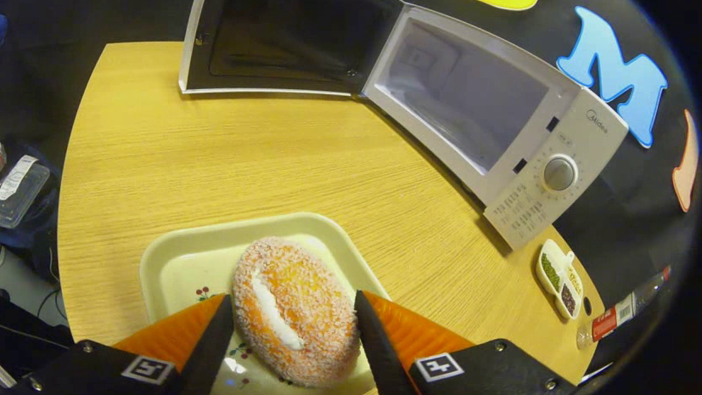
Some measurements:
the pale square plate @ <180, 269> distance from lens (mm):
145
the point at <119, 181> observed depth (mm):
164
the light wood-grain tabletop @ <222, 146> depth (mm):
249
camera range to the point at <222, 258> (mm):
165
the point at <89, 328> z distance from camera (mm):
84
